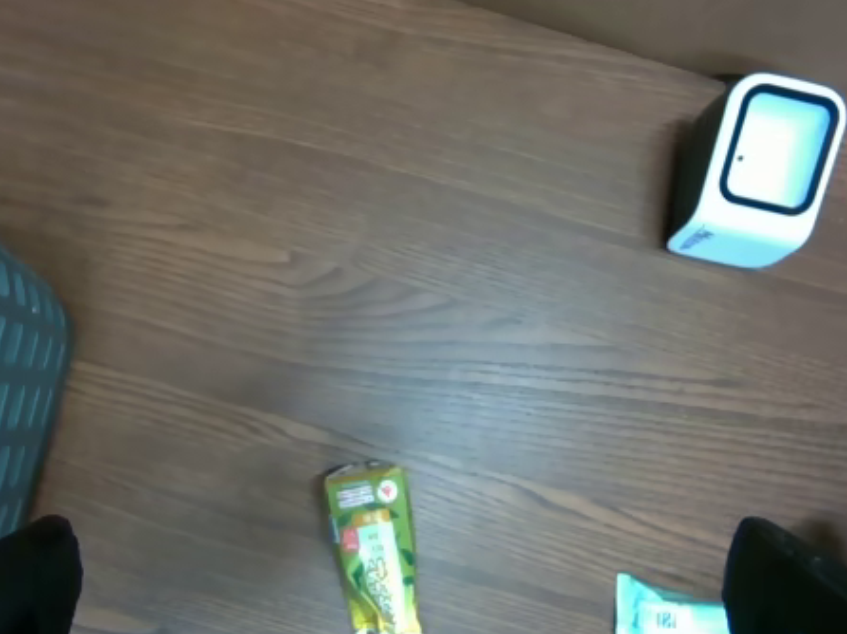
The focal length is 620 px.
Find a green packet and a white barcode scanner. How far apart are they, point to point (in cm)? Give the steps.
Green packet: at (365, 484), depth ≈ 41.7 cm
White barcode scanner: at (758, 154), depth ≈ 44.0 cm
Difference across the image ≈ 36.4 cm
Depth difference = 44.0 − 41.7 = 2.3 cm
Straight-line distance = √(difference across the image² + depth difference²) = √(36.4² + 2.3²) = 36.5 cm
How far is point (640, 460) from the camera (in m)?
0.475
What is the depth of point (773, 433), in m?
0.488
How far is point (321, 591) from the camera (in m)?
0.442
